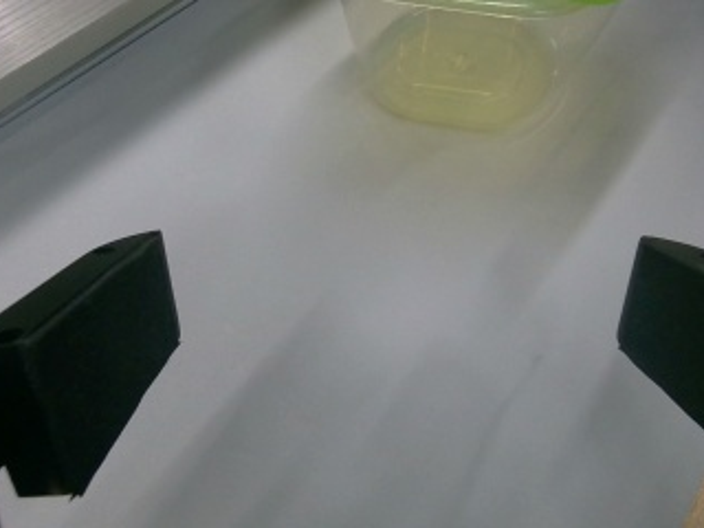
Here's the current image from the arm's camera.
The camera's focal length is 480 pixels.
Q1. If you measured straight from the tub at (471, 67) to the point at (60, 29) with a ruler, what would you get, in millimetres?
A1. 155 mm

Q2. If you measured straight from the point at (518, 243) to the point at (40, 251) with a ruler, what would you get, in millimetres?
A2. 147 mm

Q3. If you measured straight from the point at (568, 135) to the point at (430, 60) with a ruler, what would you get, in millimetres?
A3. 60 mm

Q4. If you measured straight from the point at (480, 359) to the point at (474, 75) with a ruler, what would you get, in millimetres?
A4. 111 mm

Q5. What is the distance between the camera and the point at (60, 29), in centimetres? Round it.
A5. 18 cm

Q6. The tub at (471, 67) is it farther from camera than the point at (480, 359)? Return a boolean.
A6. True

